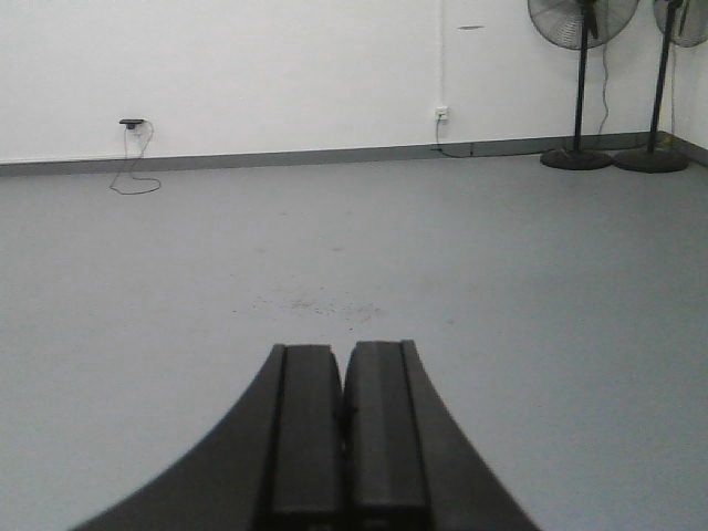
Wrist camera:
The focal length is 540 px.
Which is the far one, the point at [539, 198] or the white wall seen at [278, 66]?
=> My answer is the white wall seen at [278, 66].
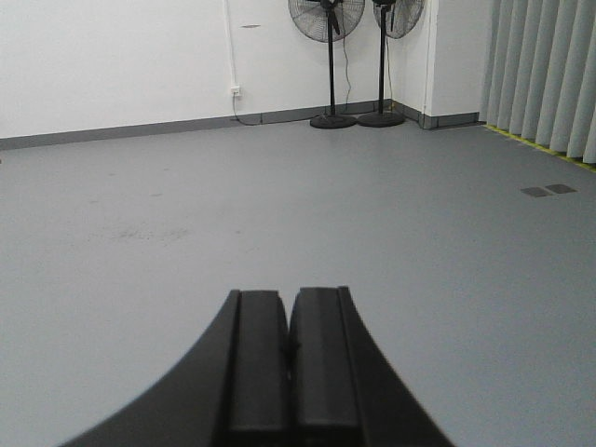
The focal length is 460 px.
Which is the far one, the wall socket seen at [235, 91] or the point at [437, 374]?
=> My answer is the wall socket seen at [235, 91].
